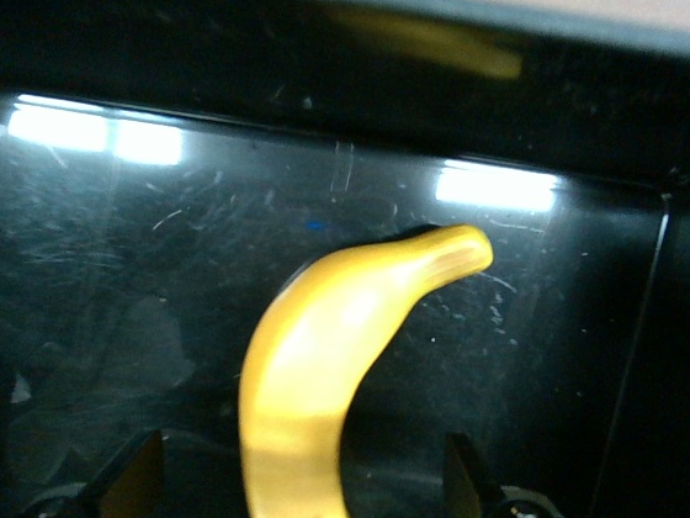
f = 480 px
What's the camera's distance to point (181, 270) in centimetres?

~17.5 centimetres

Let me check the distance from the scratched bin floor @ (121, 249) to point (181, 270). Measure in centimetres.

~2.3 centimetres

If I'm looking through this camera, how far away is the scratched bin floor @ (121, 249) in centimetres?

~17.4 centimetres

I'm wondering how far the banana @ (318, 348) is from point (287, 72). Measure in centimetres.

~7.7 centimetres

